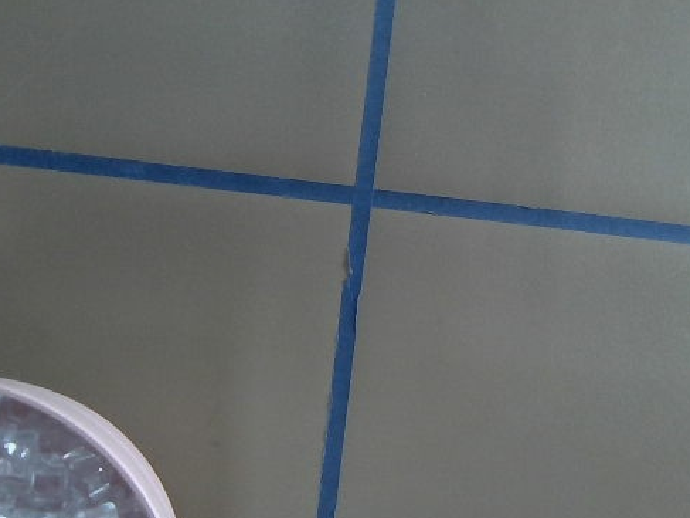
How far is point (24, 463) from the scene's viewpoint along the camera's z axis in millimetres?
281

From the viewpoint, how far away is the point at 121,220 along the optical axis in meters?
0.350

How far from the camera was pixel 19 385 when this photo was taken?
0.269m

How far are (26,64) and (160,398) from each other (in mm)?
188

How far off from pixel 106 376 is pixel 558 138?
274 millimetres

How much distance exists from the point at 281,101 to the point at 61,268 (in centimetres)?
14.5

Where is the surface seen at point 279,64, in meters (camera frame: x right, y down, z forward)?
(-0.035, -0.103, 0.352)

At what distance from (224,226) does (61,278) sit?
0.293ft

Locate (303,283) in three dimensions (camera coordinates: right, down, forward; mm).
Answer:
(-22, 13, 351)

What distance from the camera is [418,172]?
1.157ft

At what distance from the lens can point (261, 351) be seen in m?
0.351

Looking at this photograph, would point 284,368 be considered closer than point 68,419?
No

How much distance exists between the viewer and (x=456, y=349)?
13.87 inches

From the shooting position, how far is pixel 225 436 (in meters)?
0.350

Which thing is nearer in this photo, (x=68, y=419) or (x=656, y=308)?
(x=68, y=419)

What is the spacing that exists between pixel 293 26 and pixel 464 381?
21.1 centimetres

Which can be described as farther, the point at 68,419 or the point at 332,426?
the point at 332,426

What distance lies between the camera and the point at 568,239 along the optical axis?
354 millimetres

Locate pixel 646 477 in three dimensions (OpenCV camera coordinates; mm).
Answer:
(167, 121, 353)

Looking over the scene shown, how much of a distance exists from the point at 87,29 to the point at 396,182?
181 mm

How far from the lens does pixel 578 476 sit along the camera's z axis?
353 mm
